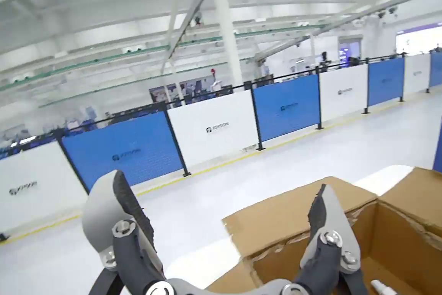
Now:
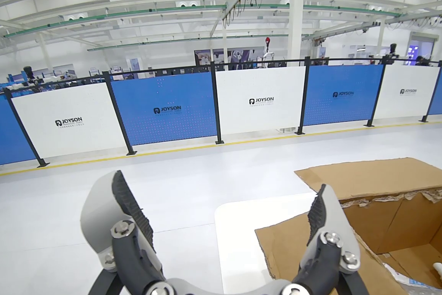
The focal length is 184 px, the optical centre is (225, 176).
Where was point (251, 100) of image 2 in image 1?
[208, 128]
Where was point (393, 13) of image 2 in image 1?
[319, 25]
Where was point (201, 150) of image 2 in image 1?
[170, 186]
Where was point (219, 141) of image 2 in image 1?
[186, 173]
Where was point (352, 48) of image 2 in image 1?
[291, 61]
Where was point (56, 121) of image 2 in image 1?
[10, 191]
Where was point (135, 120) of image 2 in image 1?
[95, 172]
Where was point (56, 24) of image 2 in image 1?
[1, 88]
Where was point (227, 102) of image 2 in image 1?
[185, 135]
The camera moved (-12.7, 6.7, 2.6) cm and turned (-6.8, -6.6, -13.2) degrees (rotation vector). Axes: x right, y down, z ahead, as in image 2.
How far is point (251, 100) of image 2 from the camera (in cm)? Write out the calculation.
Match in image 1: (208, 128)
Lens distortion: small
Without the rotation = (208, 128) rotated by (6.8, 6.6, 13.2) degrees = (243, 104)
Parallax in x = 243 - 251 = -8 px, too small to triangulate
Depth ≈ 275.1 cm
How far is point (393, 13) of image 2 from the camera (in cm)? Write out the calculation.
Match in image 1: (319, 25)
Lens distortion: too large to triangulate
Depth ≈ 705.7 cm
